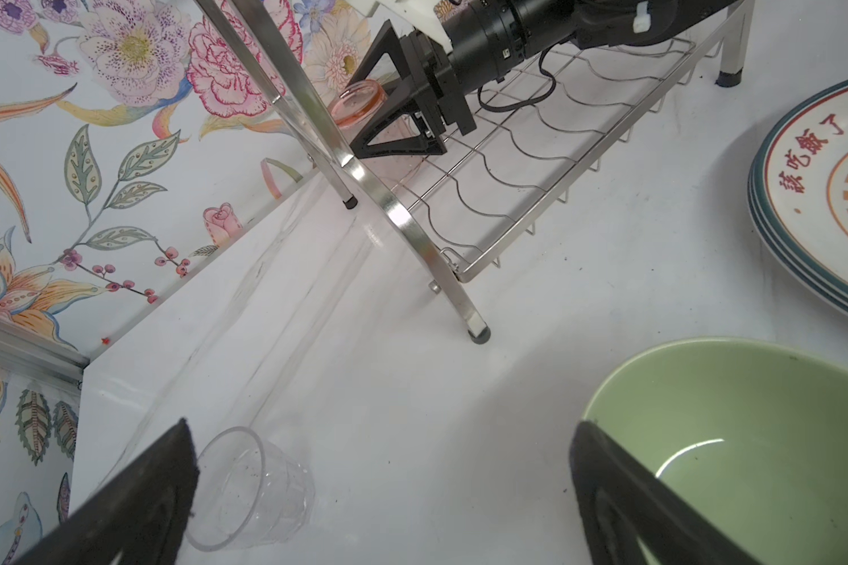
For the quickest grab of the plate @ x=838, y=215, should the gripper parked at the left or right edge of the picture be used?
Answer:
Right.
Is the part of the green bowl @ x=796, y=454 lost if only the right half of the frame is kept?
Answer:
No.
